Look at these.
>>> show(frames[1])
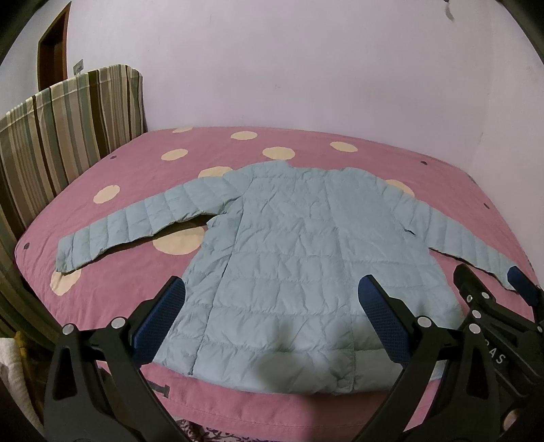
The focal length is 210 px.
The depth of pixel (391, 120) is 778mm.
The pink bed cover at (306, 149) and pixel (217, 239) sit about 545mm from each other.
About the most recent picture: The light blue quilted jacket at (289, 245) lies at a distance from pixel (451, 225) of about 481mm.
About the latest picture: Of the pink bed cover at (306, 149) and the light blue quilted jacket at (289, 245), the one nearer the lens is the light blue quilted jacket.
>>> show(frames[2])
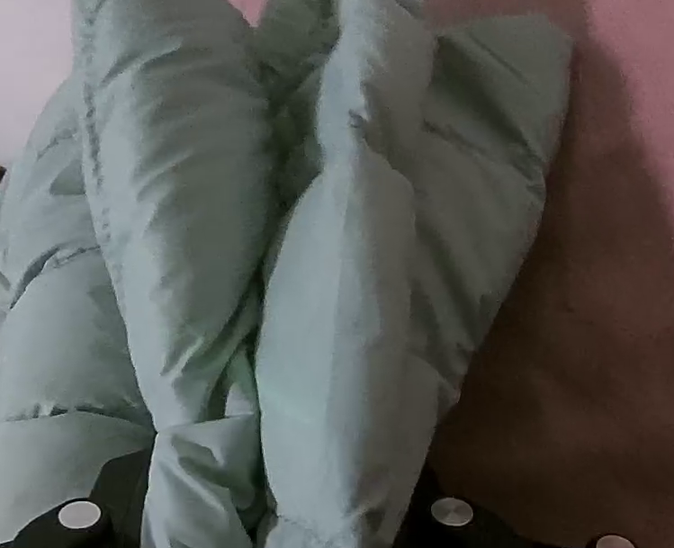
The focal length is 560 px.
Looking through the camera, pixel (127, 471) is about 86mm away.
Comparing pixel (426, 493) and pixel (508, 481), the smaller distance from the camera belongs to pixel (426, 493).
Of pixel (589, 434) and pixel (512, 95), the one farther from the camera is pixel (512, 95).
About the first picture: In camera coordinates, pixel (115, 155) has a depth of 802mm.
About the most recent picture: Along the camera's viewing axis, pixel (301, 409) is 74mm out.
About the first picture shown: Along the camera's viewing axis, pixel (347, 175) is 577mm out.
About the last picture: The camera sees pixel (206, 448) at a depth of 75mm.
